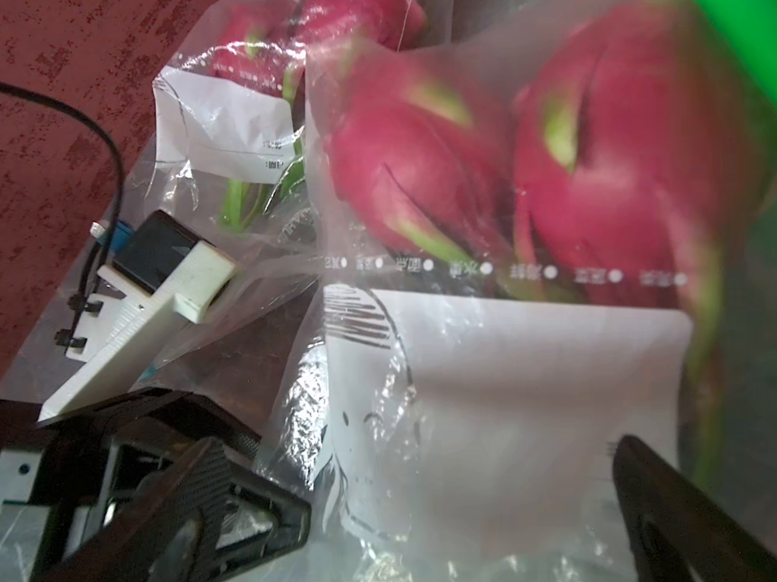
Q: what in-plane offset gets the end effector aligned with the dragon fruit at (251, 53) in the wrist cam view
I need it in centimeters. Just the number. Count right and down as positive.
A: [-11.5, -7.1]
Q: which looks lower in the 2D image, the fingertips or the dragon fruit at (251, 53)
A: the fingertips
